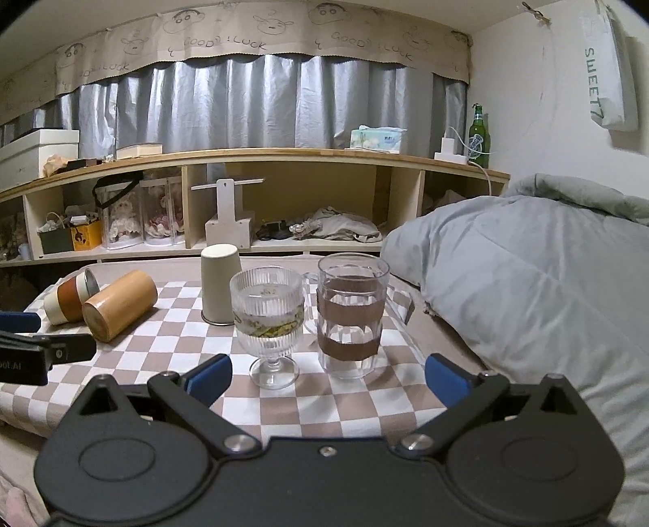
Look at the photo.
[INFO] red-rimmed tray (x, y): Not in the image
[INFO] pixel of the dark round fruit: Dark round fruit not visible
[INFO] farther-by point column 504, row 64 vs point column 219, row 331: 348mm
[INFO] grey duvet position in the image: column 527, row 284
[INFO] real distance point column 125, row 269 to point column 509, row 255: 904mm
